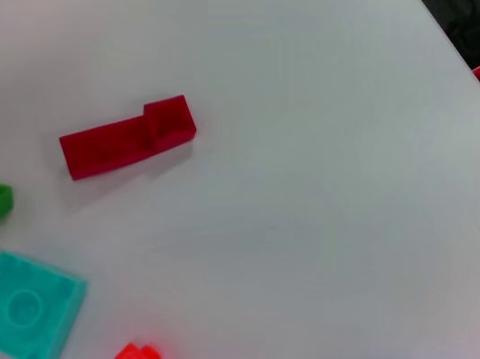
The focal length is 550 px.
- What's the overall length of the red L-shaped block at pixel (125, 138) in inches?
- Around 1.9 inches.
- How wide must the gripper open to fit around the red L-shaped block at pixel (125, 138) in inches?
- Around 0.7 inches.
- What's the straight distance from the white table at pixel (320, 106) over to the red L-shaped block at pixel (125, 138) in inches?
- Around 3.0 inches.
